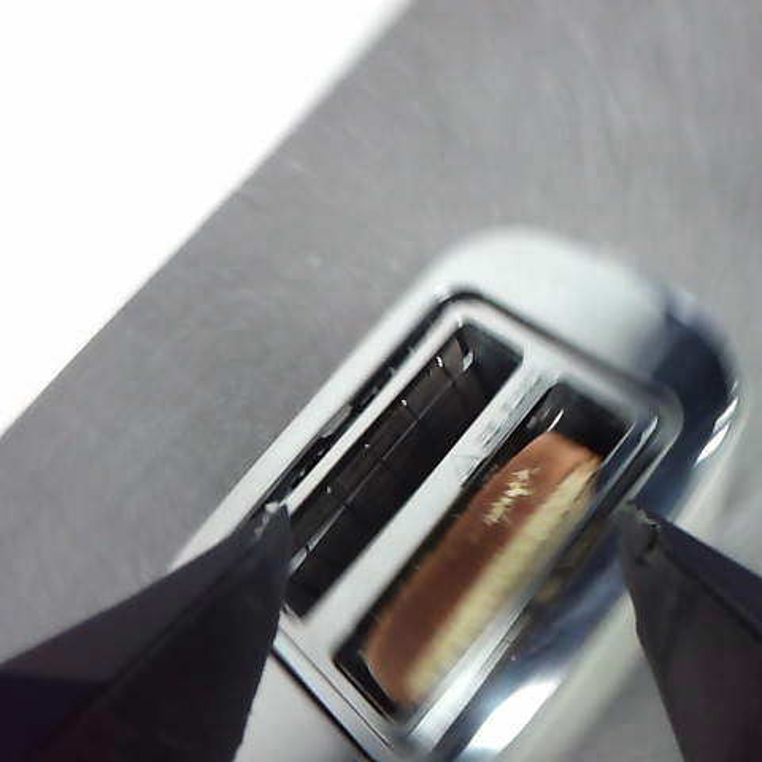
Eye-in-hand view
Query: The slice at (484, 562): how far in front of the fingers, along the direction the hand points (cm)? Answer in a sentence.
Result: Only counting the approach direction, the slice at (484, 562) is forward of the fingertip plane by 8.6 centimeters.
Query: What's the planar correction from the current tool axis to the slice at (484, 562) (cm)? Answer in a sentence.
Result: It's 0.9 centimeters to the right and 6.7 centimeters down in the gripper's frame.
